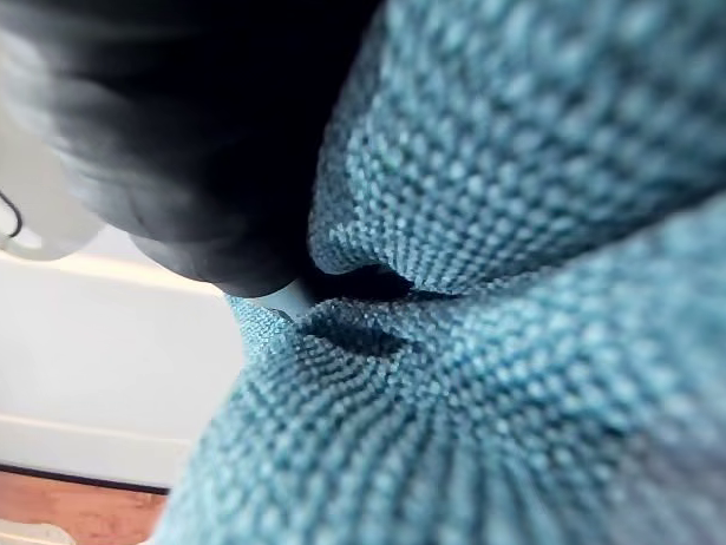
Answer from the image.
how far is it the point at (518, 176) to the point at (388, 490)
(Unit: centimeters) A rough figure will do. Answer in JSON. -> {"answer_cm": 4}
For this image, is the camera closer to the point at (327, 363) or not, when compared with the point at (646, 348)? Answer in JSON. -> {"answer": false}
If I'm looking through this camera, how far away is the point at (523, 424) in centimeters? A rough figure will do. Answer in JSON. -> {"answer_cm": 5}
What's the camera's distance to the point at (183, 208) in centimeters? A rough figure will do. Answer in JSON. -> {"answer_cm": 6}
